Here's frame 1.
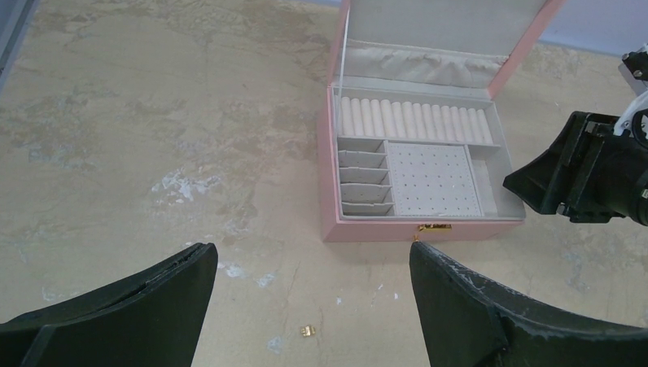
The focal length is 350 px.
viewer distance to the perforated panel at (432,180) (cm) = 40.5
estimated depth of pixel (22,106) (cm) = 42.2
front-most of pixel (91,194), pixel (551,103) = pixel (91,194)
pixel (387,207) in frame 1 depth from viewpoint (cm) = 38.6
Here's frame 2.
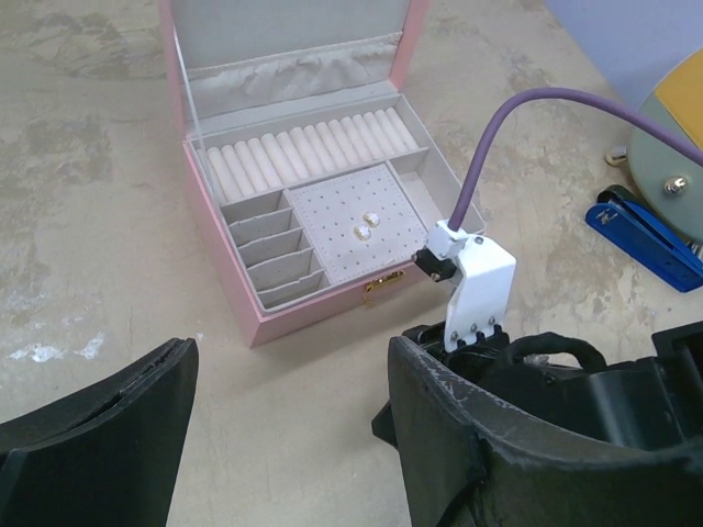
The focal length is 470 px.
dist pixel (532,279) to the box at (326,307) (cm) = 26.1
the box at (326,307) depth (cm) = 40.3
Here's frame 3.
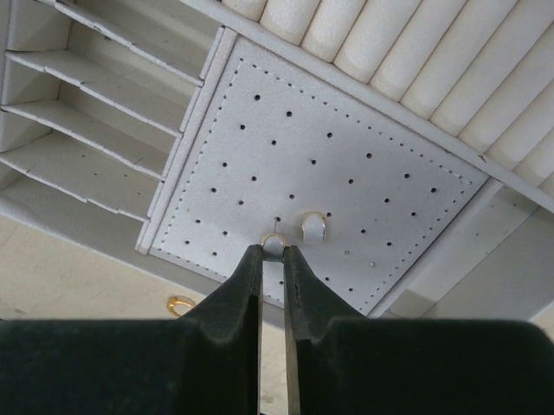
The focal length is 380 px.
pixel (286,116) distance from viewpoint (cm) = 13.0
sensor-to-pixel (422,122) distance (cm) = 12.6
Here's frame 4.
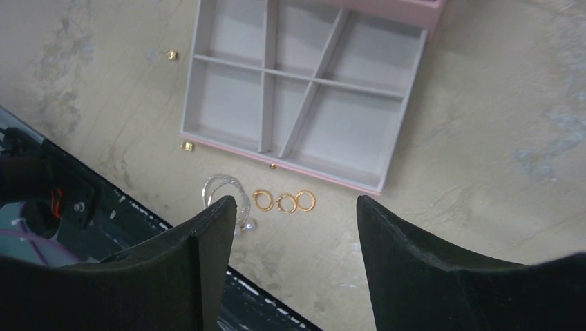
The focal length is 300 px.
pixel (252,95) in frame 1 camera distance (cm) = 49.1
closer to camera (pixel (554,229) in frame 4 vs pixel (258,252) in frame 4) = pixel (554,229) in frame 4
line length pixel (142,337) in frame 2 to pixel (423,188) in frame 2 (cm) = 30.6
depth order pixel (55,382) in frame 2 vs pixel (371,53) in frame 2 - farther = pixel (371,53) in frame 2
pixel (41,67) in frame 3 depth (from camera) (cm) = 12.1
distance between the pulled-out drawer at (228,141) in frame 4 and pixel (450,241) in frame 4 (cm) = 24.3
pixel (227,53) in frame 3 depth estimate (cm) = 11.9
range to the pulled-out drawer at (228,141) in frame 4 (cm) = 33.0
